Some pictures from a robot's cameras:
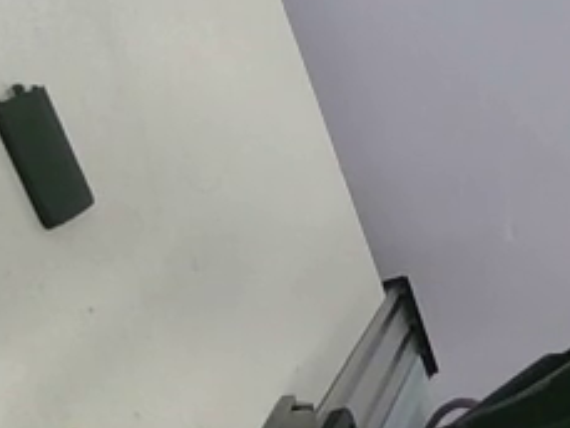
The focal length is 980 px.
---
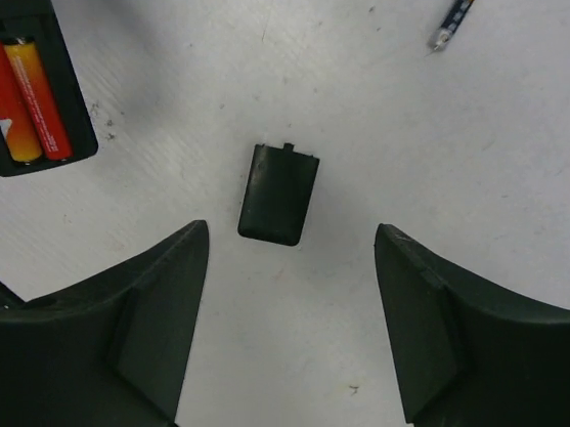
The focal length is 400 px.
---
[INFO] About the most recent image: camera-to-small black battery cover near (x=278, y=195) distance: 24.0 centimeters.
